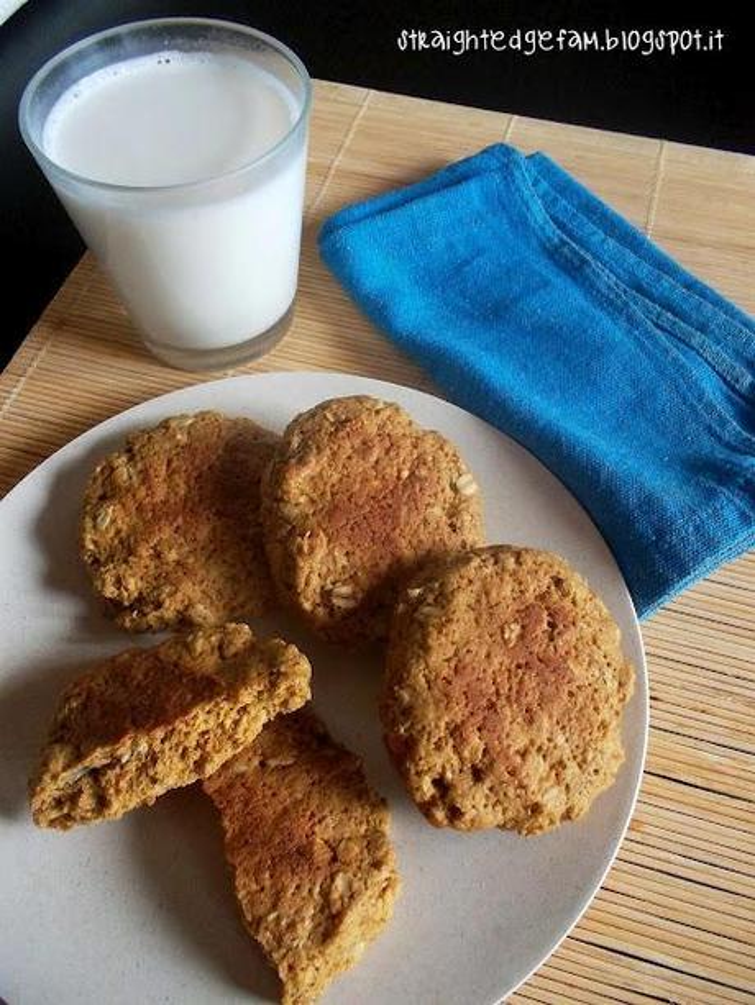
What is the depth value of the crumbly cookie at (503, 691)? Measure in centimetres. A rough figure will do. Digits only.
37
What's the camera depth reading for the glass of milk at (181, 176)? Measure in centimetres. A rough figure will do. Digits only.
41
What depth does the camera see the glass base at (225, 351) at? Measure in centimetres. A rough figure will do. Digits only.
47
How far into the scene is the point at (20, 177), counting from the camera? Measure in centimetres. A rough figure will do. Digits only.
57
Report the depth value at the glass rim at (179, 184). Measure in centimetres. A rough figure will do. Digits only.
41
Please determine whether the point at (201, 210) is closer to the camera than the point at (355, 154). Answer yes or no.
yes
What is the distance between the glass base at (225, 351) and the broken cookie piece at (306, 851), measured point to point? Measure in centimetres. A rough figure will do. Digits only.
17
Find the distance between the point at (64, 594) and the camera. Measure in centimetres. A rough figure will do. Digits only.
41
